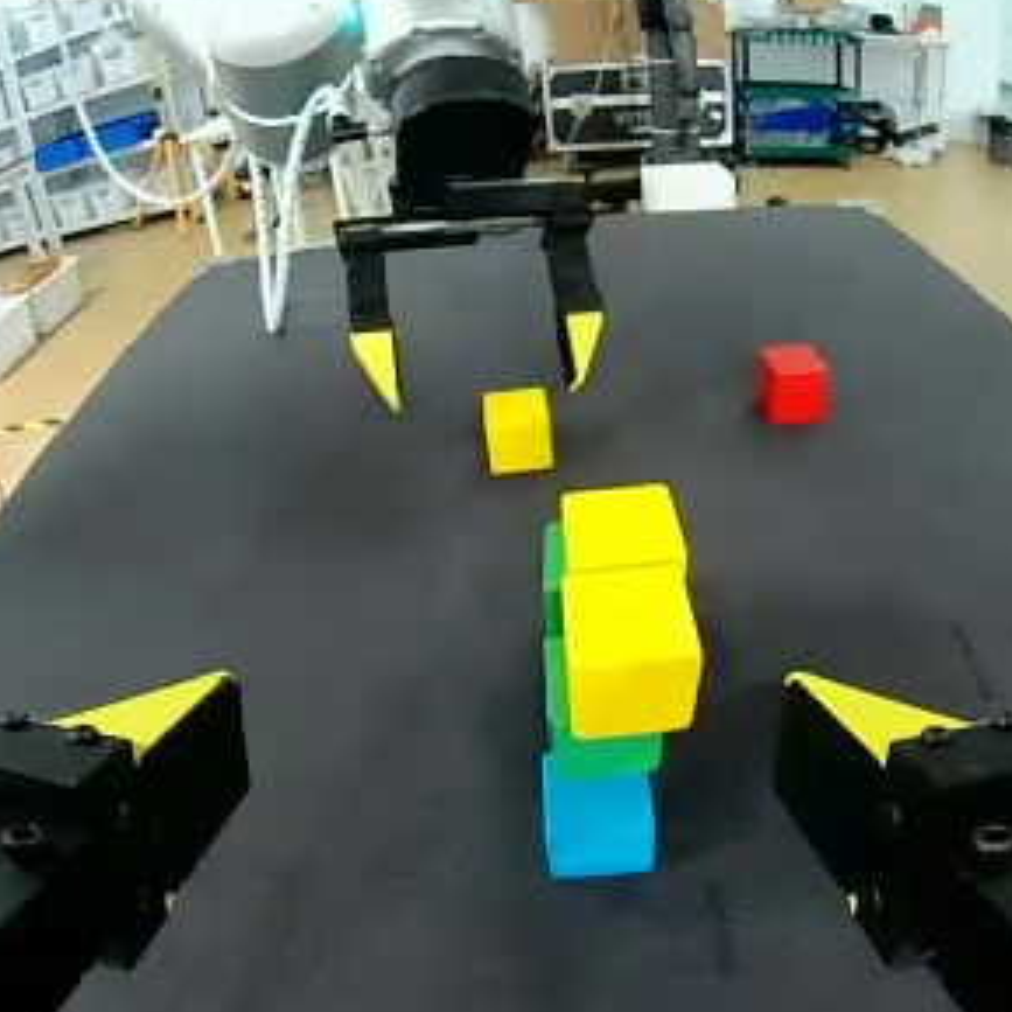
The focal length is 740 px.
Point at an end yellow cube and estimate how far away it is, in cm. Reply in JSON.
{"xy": [611, 523], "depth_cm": 19.3}
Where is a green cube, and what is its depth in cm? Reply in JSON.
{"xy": [579, 758], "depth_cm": 18.7}
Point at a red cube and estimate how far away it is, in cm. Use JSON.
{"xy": [789, 372], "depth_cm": 36.7}
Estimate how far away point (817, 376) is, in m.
0.369
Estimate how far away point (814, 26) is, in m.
3.653
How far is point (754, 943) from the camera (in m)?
0.164
